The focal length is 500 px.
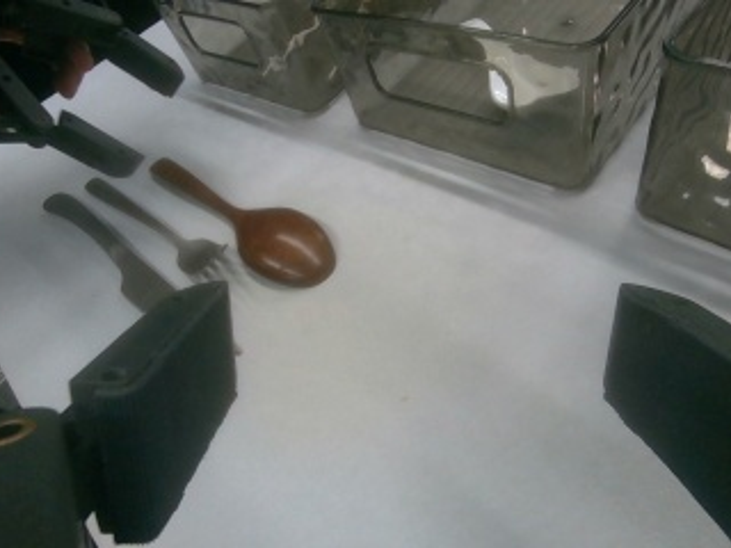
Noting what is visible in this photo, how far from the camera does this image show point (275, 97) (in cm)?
34.9

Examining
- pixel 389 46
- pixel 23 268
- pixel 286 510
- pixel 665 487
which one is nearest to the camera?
pixel 665 487

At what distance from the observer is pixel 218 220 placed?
0.973ft

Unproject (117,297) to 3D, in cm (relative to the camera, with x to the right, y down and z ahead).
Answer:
(-14.0, 1.4, 28.1)

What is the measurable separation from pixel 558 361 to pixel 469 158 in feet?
0.40

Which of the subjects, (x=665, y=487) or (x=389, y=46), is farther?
(x=389, y=46)

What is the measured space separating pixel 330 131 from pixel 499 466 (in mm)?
227

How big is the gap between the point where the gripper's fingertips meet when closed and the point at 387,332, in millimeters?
107

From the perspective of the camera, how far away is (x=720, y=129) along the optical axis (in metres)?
0.16

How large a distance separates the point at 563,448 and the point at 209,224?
8.84 inches

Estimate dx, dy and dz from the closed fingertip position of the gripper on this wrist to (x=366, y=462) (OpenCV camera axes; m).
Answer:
(-0.010, 0.063, 0.075)

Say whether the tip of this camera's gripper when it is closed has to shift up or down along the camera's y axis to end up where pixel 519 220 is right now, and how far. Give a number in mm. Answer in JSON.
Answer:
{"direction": "up", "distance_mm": 34}

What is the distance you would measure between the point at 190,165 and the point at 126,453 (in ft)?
1.00

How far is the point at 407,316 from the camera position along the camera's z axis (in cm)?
21.9

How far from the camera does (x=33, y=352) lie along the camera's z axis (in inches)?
10.82

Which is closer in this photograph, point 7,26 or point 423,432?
point 423,432

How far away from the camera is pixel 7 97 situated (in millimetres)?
229

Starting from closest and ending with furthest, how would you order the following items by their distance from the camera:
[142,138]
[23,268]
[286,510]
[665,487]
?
[665,487], [286,510], [23,268], [142,138]

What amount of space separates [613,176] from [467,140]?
0.07 meters

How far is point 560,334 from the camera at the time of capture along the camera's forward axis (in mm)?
194

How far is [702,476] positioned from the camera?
7.4 centimetres

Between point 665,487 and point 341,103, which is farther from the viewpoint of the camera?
point 341,103

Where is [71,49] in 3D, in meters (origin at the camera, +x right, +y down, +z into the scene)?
(-0.165, -0.127, 0.279)

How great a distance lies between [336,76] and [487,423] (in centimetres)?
24.4

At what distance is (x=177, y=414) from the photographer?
0.07 m

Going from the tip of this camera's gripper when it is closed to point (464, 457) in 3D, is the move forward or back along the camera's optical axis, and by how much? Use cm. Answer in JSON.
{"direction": "forward", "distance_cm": 6.6}

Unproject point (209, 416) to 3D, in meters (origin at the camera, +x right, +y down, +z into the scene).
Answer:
(-0.026, 0.024, 0.084)
